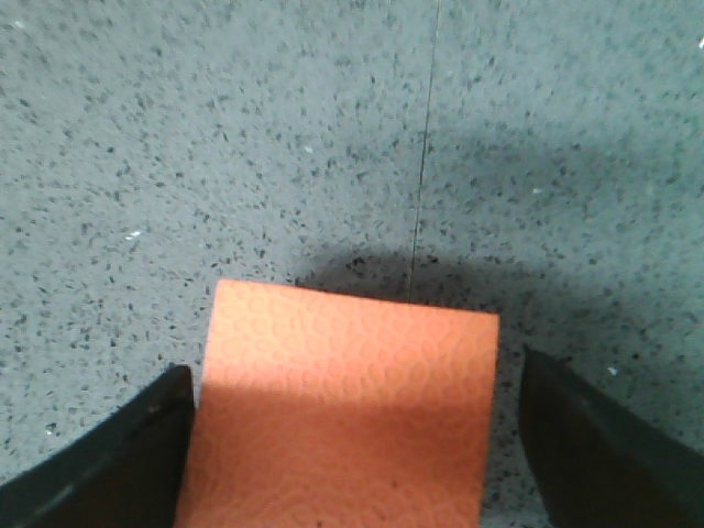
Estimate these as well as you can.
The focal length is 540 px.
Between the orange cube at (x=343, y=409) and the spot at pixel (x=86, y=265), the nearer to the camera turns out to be the orange cube at (x=343, y=409).
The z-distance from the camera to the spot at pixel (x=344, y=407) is 11.0 centimeters.
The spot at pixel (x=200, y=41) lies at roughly 19.8 centimeters from the camera.
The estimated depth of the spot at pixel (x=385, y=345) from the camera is 11.3 centimeters.
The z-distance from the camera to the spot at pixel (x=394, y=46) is 19.4 centimeters.
